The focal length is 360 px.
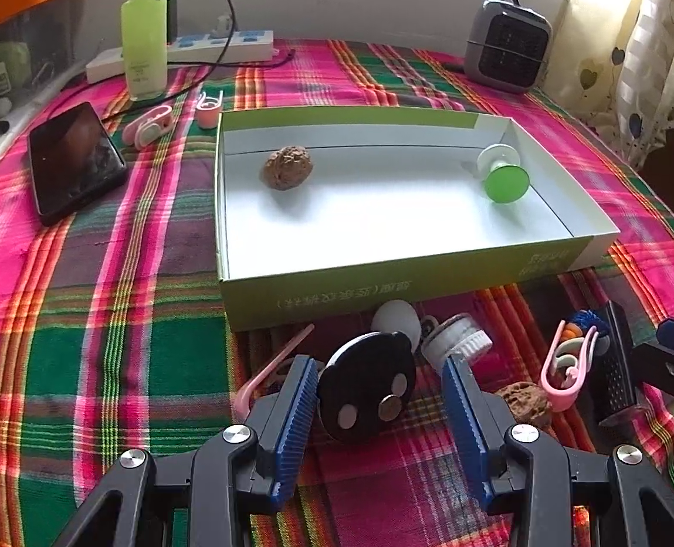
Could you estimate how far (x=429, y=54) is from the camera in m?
0.498

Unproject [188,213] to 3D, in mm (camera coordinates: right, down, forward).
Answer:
(-89, -35, 200)

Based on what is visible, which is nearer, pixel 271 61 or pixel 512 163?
pixel 512 163

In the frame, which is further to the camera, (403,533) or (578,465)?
(403,533)

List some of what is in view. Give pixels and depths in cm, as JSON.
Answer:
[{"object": "plaid cloth", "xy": [86, 343], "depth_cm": 14.1}, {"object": "green spool", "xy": [504, 176], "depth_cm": 22.0}, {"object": "shallow box", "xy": [321, 294], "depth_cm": 15.1}, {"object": "black round disc", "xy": [366, 390], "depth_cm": 11.8}, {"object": "walnut", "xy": [287, 167], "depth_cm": 20.4}]

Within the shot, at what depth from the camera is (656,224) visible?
26.7cm

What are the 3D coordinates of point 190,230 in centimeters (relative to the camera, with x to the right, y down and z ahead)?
(-8.3, -2.4, 19.1)

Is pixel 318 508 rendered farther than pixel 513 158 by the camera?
No

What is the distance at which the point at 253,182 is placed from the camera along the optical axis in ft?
0.726

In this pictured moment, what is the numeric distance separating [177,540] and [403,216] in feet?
0.674

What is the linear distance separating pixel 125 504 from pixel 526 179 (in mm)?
265

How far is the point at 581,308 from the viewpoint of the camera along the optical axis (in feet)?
0.606

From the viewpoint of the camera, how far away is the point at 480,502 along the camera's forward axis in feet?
0.210

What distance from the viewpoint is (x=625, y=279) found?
206mm

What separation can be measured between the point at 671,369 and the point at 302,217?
20.6 centimetres

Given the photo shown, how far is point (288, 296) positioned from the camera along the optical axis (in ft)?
0.481

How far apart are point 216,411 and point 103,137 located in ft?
0.772

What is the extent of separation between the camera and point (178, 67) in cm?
36.1
